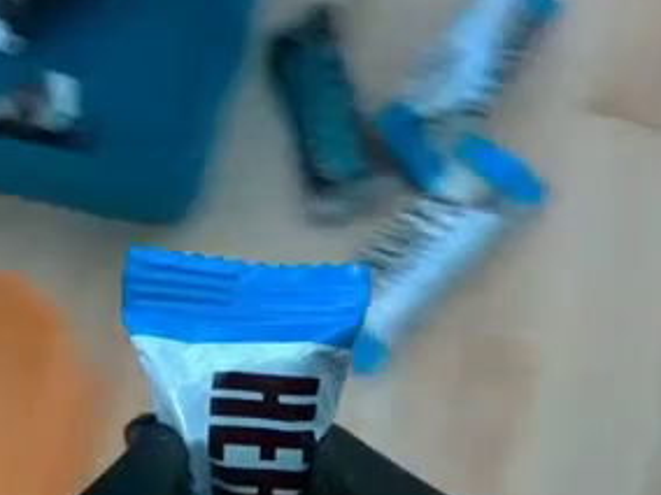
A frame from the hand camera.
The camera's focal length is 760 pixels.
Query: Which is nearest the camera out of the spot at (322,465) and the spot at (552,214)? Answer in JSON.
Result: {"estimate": "spot at (322,465)"}
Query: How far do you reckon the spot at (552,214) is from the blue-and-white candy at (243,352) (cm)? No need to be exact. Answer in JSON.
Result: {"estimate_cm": 22}
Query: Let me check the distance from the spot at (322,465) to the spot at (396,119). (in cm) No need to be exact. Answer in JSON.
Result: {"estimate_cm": 21}
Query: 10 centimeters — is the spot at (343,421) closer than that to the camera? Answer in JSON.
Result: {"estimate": false}
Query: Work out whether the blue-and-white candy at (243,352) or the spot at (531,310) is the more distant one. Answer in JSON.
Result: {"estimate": "spot at (531,310)"}
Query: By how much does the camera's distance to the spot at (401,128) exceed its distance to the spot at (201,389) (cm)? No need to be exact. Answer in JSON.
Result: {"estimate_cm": 19}
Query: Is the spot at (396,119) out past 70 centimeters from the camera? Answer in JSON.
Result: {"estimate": false}
